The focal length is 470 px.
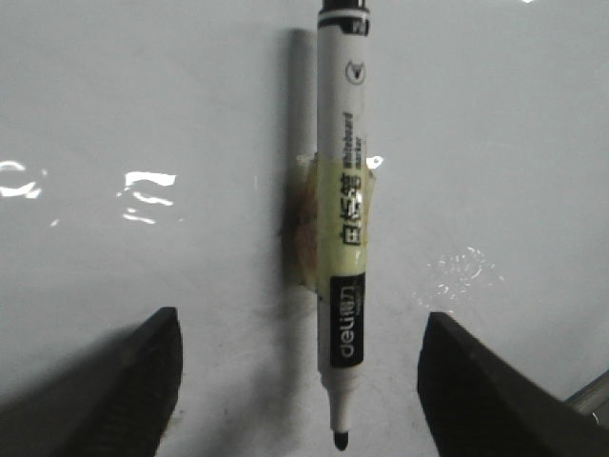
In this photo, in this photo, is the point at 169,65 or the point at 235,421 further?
the point at 235,421

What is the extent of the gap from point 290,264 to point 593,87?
19.6 cm

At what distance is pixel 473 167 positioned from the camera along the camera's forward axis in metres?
0.199

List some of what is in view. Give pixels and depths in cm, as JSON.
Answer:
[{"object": "marker", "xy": [345, 237], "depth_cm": 13.2}]

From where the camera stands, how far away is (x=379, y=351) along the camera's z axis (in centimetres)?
18.2

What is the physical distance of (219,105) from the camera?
13.5 centimetres

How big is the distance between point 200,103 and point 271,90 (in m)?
0.023

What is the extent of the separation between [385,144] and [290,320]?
0.070 m

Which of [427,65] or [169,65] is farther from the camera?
[427,65]

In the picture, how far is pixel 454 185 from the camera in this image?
194mm

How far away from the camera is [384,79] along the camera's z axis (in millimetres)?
165

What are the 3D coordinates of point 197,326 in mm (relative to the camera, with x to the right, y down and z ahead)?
(-32, 34, 139)

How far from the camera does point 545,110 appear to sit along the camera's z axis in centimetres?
22.4

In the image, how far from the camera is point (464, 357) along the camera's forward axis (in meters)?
0.092

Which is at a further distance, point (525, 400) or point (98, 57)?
point (98, 57)

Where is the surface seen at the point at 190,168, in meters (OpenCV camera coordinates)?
(-0.032, -0.011, 0.133)

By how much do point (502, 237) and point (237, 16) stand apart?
0.155m

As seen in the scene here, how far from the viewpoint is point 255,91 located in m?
0.141
